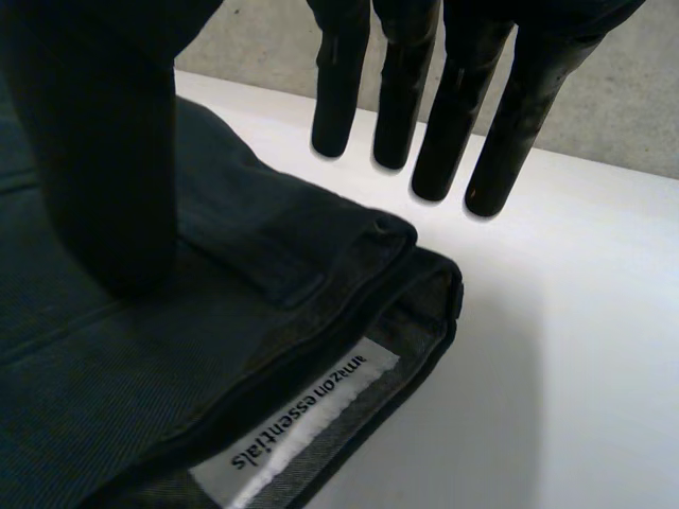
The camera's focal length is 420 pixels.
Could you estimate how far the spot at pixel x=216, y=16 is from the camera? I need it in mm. It's 628 mm away.
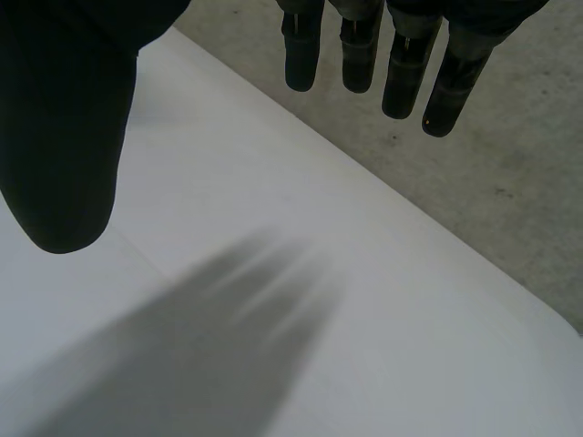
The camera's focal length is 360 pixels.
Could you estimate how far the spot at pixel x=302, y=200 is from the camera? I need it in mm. It's 404 mm away.
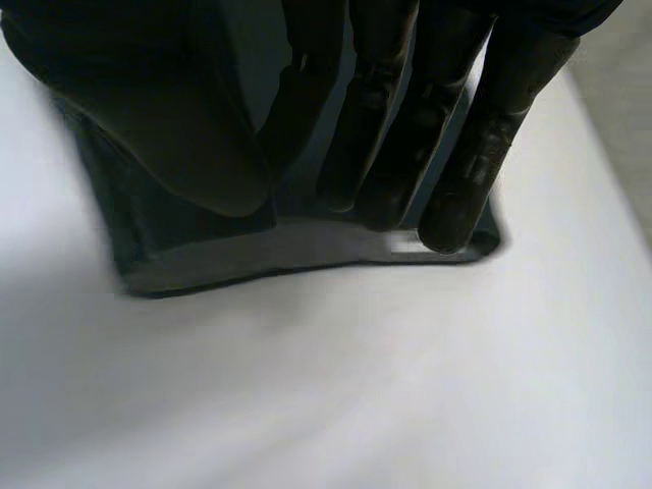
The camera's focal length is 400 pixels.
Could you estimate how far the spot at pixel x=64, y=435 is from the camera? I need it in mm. It's 168 mm away.
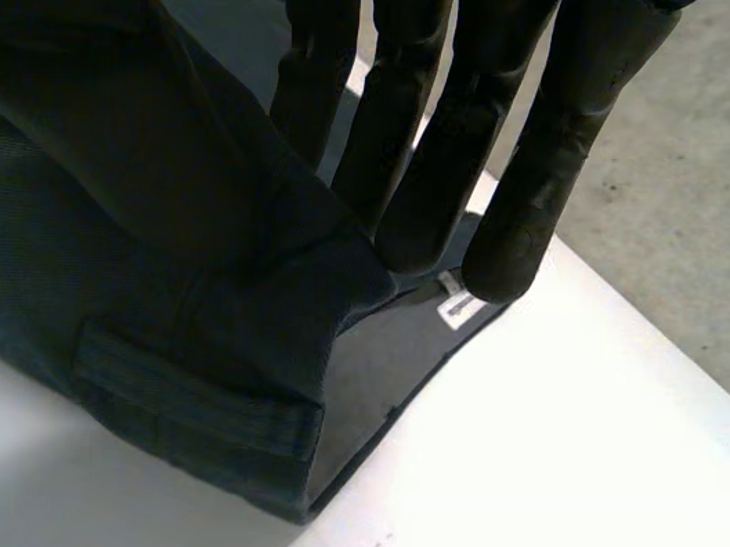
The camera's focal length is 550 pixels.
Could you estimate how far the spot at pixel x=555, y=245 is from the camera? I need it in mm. It's 604 mm away.
